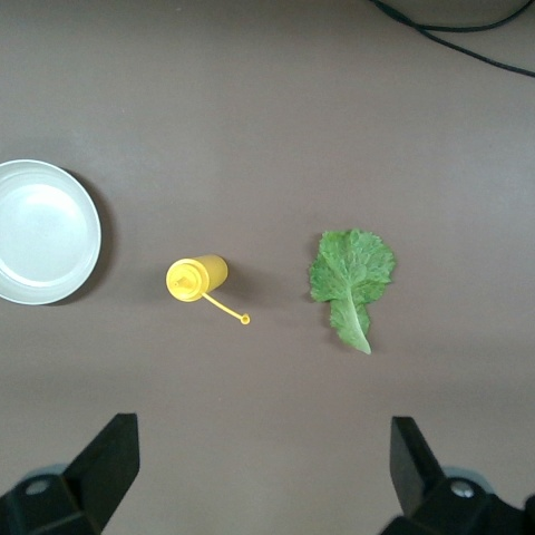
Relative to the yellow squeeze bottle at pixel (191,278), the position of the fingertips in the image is lower.
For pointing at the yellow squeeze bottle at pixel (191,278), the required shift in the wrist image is up.
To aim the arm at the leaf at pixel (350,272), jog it 8.8 cm right and 0.6 cm up.
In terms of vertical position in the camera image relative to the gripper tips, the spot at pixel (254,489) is further down.
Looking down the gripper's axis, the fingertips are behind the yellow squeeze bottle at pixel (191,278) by 30.6 cm.
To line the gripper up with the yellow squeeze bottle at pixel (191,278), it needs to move 10.0 cm left.
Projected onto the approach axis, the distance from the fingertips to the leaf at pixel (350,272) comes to 43.3 cm.
